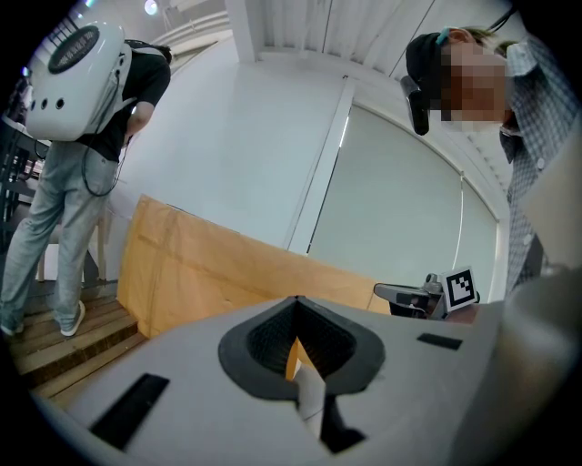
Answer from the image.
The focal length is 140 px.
As for pixel (352, 254) and the cushion at (227, 273), the farther away is pixel (352, 254).
Between pixel (400, 173) and the cushion at (227, 273), the distance is 148.2 cm.
distance from pixel (352, 254) to pixel (179, 308) is roughly 113.2 cm
Compared with pixel (190, 171), pixel (400, 173) is farther from the lens by 22.1 cm.
The distance from the camera to pixel (179, 308) is 58.0 cm.
Comparing how far pixel (324, 313) and pixel (183, 139) are from the camera, the nearer is pixel (324, 313).
